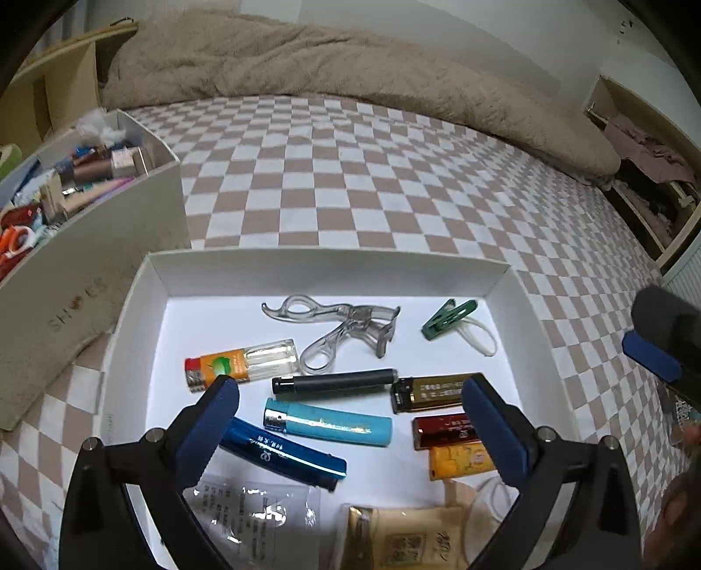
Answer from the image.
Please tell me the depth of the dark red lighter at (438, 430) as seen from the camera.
Maybe 0.159 metres.
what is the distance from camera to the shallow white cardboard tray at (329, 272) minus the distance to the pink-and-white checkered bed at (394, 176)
That's about -0.153 metres.
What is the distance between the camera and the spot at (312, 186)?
0.307 metres.
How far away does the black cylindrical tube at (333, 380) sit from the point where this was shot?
Roughly 0.168 metres from the viewpoint.
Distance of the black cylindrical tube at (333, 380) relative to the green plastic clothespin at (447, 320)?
Looks like 0.106 metres.
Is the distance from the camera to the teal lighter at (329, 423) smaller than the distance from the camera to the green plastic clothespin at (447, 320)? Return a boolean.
true
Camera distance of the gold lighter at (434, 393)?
About 0.175 metres from the camera.
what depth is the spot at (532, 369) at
Somewhere near 0.187 metres.
